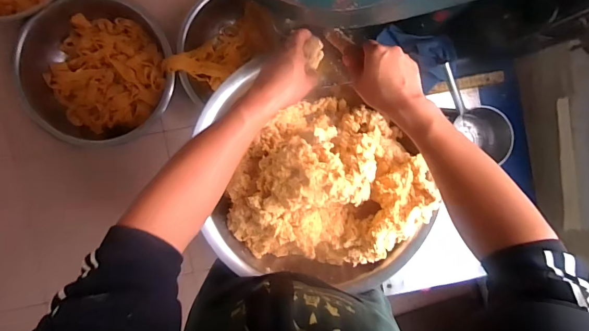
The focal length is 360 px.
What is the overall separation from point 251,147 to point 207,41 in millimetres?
876

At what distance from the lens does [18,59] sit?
4.002 feet

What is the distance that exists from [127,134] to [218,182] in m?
1.10

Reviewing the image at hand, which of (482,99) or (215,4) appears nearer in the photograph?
(482,99)

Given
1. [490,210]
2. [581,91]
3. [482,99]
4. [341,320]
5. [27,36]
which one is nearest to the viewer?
[490,210]

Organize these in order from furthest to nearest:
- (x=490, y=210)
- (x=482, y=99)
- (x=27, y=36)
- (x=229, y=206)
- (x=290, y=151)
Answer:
(x=27, y=36) > (x=482, y=99) > (x=229, y=206) > (x=290, y=151) > (x=490, y=210)

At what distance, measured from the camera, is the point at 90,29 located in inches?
52.38

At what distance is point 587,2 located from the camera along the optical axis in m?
0.50

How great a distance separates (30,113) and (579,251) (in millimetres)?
1796

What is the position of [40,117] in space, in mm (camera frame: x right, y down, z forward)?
(-944, -177, 1328)

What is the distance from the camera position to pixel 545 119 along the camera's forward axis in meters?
0.96

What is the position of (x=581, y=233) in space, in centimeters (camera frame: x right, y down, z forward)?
(73.6, 17.5, 91.6)

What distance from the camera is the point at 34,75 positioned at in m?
1.27

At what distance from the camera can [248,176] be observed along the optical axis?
25.76 inches

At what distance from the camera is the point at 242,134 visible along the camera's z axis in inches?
17.35

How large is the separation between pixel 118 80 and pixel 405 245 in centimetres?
121.2

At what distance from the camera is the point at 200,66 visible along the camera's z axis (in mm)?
1281

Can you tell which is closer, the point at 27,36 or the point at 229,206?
the point at 229,206

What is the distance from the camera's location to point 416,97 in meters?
0.45

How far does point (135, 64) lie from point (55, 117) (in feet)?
1.23

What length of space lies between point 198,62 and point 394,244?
3.133 ft

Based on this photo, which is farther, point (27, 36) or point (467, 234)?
point (27, 36)

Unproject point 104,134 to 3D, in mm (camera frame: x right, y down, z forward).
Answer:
(-720, -118, 1352)
